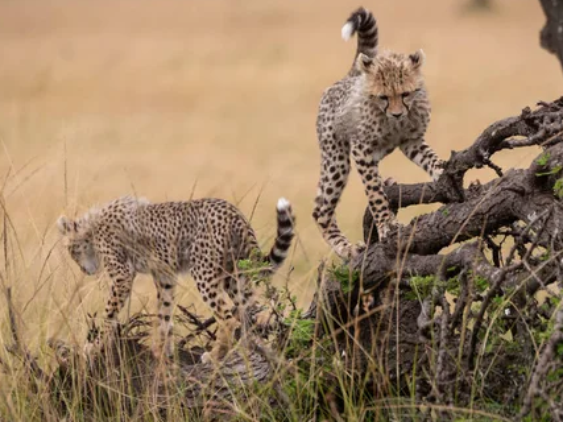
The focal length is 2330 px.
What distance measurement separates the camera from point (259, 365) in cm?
868

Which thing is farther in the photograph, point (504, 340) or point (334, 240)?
point (334, 240)

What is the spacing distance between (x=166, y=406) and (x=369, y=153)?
134 inches

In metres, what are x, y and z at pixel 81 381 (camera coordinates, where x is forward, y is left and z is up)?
(8.57, 0.74, -0.63)

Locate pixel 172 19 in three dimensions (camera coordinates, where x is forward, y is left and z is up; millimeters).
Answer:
(68469, 3223, 5649)

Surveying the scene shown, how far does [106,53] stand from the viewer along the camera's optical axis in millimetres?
50577

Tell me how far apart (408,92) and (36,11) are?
203 ft

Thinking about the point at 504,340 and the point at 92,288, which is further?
the point at 92,288

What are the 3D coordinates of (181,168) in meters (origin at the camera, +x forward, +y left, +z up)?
(28.70, 1.24, 0.53)

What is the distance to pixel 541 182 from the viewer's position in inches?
300

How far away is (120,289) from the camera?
12.1m

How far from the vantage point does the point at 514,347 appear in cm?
782

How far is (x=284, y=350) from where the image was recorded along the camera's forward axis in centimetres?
795

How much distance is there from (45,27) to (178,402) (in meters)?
55.2

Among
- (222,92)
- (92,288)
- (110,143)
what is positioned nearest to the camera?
(92,288)

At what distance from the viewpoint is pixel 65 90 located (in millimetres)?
42490

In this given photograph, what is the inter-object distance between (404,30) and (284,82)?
44.4 feet

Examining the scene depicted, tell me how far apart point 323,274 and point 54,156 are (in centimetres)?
603

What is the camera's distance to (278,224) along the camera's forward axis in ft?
36.1

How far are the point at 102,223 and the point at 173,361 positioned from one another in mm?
3841

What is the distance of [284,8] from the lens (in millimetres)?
72962

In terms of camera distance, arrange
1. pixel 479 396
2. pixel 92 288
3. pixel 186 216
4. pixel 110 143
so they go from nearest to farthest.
pixel 479 396 → pixel 92 288 → pixel 186 216 → pixel 110 143

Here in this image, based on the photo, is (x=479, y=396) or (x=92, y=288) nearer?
(x=479, y=396)
